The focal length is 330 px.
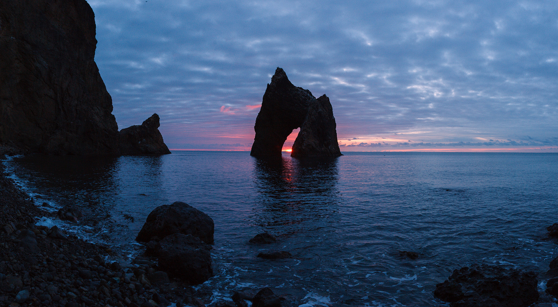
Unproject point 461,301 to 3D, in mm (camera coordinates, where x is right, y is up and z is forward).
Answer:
(4268, -3453, 7567)

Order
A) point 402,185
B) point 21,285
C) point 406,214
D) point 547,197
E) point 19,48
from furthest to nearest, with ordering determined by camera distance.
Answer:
point 19,48, point 402,185, point 547,197, point 406,214, point 21,285

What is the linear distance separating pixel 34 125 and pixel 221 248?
211ft

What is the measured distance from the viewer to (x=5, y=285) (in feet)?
20.2

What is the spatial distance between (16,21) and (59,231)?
201 ft

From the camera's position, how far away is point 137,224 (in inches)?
621

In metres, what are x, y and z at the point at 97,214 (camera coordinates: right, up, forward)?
(-9.35, -3.12, 17.07)

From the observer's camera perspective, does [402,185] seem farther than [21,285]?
Yes

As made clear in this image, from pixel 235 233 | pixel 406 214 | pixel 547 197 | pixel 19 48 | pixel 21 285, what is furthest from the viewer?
pixel 19 48

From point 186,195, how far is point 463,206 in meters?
20.5

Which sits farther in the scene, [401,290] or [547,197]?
[547,197]

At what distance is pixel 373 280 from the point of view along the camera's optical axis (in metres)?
9.79

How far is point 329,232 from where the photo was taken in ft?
50.5

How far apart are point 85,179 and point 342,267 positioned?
2716cm

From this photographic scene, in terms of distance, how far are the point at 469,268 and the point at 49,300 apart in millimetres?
10239

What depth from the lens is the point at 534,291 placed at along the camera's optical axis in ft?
27.6

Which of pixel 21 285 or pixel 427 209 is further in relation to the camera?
pixel 427 209

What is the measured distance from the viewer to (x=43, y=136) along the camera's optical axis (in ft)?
205

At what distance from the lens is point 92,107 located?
73769 millimetres

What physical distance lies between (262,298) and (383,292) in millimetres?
3455

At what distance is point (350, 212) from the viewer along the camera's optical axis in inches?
801

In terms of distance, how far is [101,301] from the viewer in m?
6.93

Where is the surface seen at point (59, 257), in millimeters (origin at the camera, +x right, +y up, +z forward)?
(-5556, -2633, 8452)
